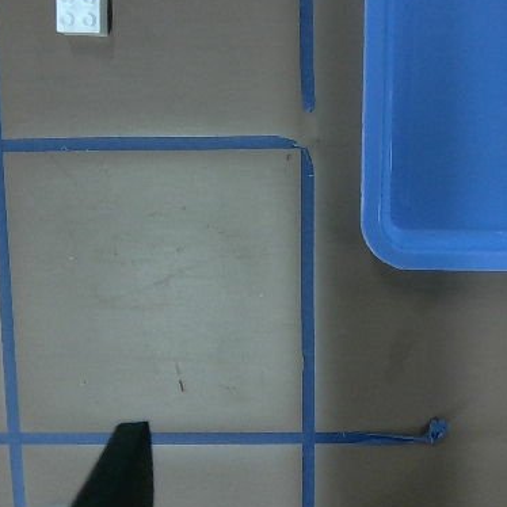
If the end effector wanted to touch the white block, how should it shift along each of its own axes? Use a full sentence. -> The displacement from the fingertips to the white block in the end-effector frame is 171 millimeters left, 165 millimeters up and 313 millimeters forward.
